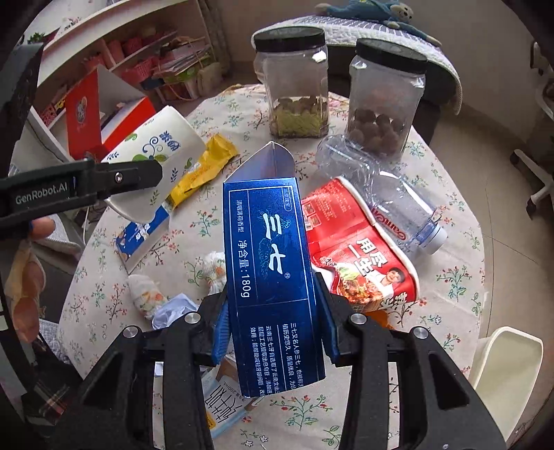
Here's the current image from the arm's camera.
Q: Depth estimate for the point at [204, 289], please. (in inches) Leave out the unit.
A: 8.6
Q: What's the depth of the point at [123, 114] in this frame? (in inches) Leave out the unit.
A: 19.7
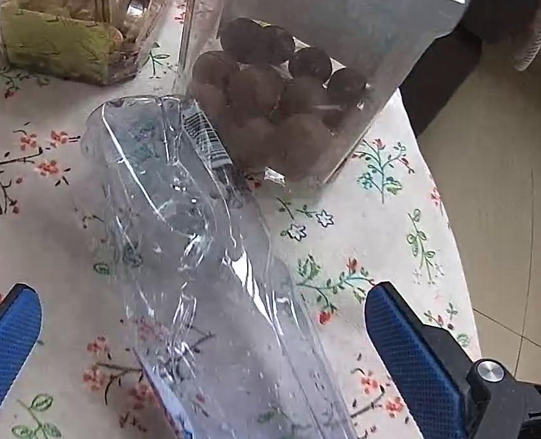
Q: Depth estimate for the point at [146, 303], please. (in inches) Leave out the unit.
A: 4.7
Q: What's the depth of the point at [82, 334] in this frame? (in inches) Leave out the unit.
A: 5.7
